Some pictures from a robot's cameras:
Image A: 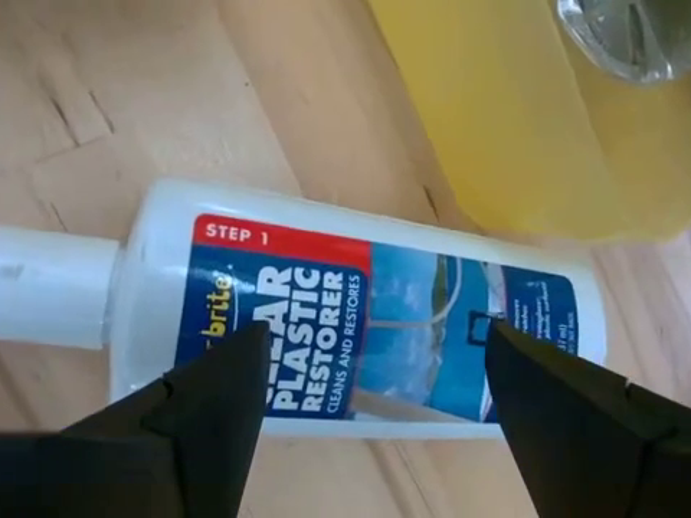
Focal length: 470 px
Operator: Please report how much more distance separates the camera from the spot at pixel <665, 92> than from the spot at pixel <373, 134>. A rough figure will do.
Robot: approx. 6cm
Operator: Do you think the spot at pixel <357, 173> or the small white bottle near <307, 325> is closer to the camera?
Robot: the small white bottle near <307, 325>
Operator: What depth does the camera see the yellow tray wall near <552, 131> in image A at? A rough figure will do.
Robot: approx. 13cm
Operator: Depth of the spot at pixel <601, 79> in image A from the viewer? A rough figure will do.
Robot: approx. 21cm
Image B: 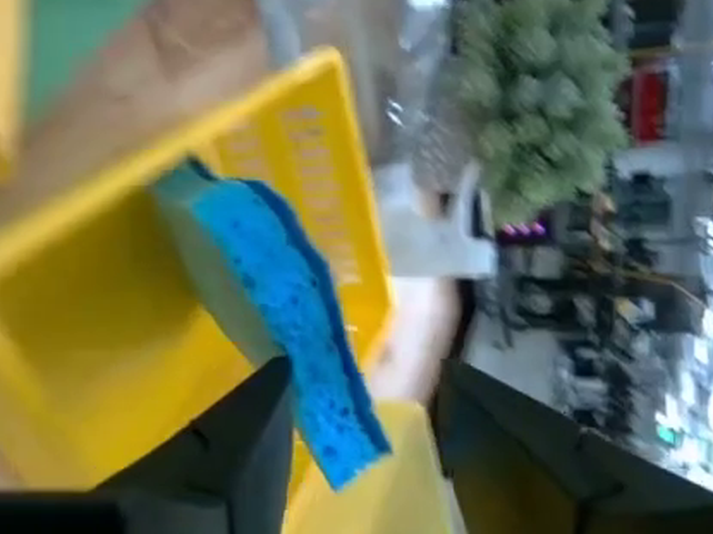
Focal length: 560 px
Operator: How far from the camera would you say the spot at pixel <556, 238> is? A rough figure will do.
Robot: approx. 506cm
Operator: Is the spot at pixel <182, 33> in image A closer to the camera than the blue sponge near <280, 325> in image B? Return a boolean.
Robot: false
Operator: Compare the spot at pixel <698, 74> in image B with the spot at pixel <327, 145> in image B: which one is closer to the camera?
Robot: the spot at pixel <327, 145> in image B
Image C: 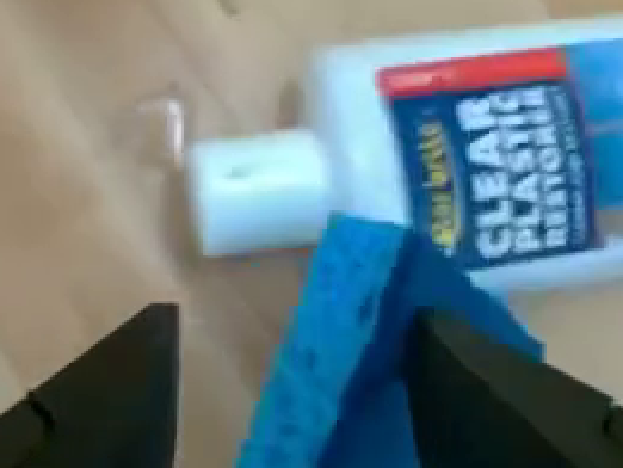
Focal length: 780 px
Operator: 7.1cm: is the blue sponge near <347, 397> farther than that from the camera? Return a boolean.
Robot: true
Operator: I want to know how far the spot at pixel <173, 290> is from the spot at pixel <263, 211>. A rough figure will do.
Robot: approx. 3cm
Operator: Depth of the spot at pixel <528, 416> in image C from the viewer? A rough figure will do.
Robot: approx. 8cm
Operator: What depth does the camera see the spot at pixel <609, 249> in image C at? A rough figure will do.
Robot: approx. 19cm
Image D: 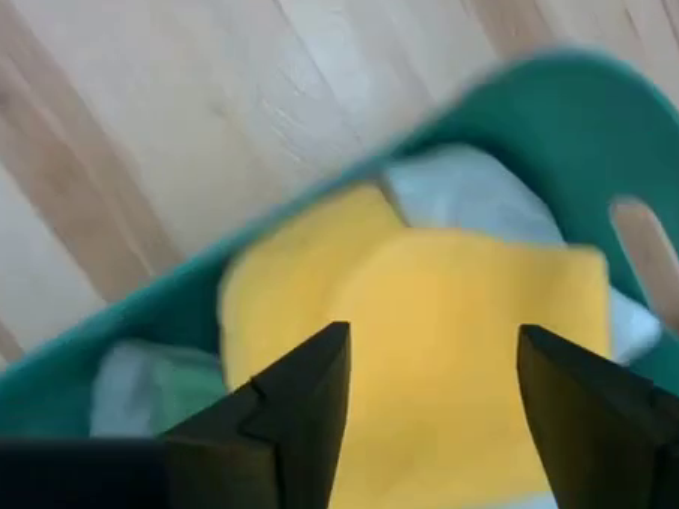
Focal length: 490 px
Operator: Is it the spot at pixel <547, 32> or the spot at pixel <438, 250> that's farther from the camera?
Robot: the spot at pixel <547, 32>
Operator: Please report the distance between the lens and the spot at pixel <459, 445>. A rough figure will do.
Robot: approx. 16cm
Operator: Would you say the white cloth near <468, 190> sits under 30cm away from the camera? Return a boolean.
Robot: true
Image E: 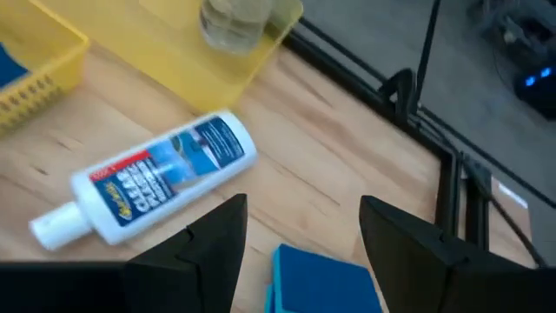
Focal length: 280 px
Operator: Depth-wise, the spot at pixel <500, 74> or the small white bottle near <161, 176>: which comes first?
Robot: the small white bottle near <161, 176>
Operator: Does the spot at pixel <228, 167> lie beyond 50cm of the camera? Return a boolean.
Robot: false
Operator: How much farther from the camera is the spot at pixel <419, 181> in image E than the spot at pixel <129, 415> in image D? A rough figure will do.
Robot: 21cm
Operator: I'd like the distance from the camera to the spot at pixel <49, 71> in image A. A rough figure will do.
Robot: approx. 13cm
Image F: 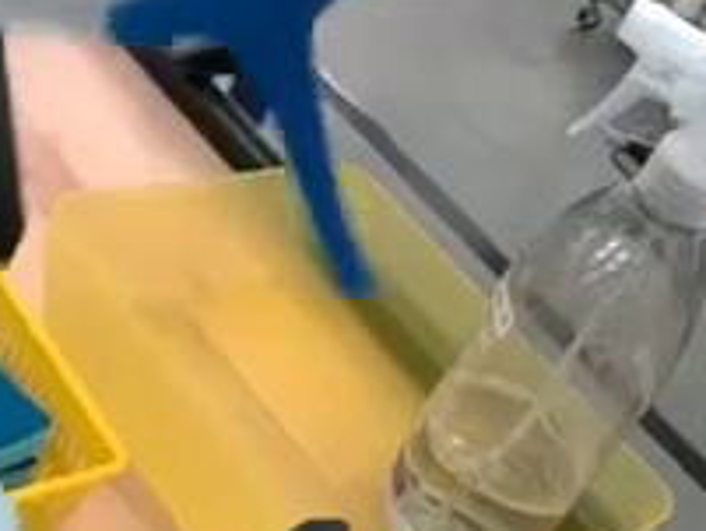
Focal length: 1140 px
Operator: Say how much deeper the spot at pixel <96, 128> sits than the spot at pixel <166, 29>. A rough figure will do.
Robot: approx. 51cm
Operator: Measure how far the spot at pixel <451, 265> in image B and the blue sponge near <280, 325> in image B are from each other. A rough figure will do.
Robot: approx. 17cm
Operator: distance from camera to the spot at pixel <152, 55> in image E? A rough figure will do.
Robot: approx. 27cm
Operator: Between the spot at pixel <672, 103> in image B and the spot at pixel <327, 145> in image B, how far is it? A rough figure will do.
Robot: approx. 545cm
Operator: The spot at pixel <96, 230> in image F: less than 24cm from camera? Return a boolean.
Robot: false
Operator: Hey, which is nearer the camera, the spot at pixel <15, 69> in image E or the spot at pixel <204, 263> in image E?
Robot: the spot at pixel <204, 263> in image E
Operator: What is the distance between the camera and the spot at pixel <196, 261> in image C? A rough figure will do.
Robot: approx. 19cm
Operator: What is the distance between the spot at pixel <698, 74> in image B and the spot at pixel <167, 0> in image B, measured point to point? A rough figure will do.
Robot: approx. 545cm
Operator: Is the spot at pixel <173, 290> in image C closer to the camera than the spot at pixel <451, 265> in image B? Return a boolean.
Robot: true
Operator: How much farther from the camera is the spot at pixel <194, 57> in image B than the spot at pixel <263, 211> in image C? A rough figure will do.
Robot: 4cm
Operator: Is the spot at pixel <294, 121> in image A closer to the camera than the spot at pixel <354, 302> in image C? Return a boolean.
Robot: false
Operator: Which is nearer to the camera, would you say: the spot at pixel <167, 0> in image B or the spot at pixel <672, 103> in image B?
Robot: the spot at pixel <167, 0> in image B
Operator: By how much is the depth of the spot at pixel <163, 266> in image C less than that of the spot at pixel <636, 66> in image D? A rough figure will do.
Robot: 8cm
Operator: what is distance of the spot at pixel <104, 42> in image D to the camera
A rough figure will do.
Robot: approx. 21cm
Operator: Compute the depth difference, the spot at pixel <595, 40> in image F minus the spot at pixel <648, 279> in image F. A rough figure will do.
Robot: approx. 324cm
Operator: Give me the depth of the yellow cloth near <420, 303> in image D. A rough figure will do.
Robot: approx. 16cm
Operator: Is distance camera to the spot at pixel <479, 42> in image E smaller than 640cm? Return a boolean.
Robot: true
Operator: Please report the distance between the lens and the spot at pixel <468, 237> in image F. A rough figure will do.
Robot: approx. 246cm
